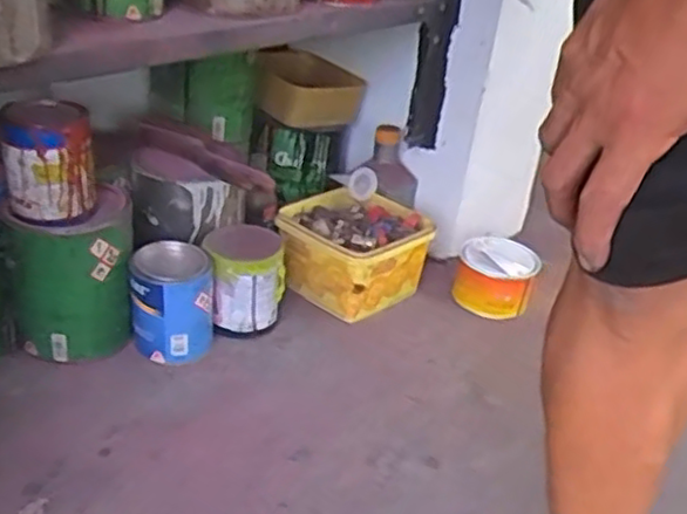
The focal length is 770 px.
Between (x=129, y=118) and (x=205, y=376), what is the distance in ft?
1.351

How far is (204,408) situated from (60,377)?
21.0cm

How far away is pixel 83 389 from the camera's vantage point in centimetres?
100.7

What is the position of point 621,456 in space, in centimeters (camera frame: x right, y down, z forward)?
(18.6, 13.4, 52.1)

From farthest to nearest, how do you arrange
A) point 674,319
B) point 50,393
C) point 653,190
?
point 50,393
point 674,319
point 653,190

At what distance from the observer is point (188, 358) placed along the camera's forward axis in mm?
1050

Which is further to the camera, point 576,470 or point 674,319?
point 576,470

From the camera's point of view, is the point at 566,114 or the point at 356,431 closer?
the point at 566,114

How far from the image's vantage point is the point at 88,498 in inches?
32.84

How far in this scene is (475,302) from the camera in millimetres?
1225

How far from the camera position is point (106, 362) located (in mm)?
1046

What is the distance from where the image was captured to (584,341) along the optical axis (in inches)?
19.43

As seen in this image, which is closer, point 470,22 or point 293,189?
point 470,22

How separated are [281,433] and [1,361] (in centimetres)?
40.0

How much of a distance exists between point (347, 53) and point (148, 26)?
48.1cm

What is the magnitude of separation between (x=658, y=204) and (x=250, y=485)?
591 millimetres

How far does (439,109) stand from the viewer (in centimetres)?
124.7

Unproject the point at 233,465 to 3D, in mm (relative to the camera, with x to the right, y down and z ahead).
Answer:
(-128, 243, 881)

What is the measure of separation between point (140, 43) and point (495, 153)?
2.059 ft

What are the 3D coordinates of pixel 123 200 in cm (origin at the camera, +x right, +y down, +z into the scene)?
(-29.4, -7.4, 102.9)

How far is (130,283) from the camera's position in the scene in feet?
3.302

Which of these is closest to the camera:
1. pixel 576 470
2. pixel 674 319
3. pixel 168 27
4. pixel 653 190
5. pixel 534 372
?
pixel 653 190

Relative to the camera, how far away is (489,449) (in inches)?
37.42
